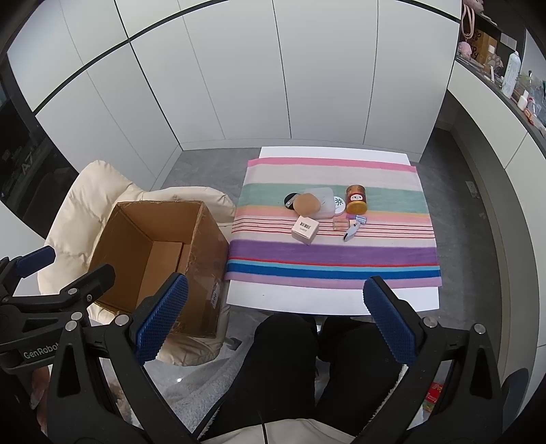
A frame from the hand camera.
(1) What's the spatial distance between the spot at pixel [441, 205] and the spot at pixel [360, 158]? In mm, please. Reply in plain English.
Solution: It's about 832mm.
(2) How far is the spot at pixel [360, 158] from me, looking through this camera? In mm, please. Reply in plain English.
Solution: It's 660mm away.
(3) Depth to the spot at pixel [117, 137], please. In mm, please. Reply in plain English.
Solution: I'd estimate 905mm.
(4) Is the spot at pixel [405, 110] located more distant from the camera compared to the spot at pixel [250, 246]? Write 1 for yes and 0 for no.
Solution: 1
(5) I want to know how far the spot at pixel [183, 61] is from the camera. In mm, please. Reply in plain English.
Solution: It's 884mm away.
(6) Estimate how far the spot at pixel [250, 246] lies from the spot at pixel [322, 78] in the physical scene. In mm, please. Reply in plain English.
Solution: Somewhere around 920mm.
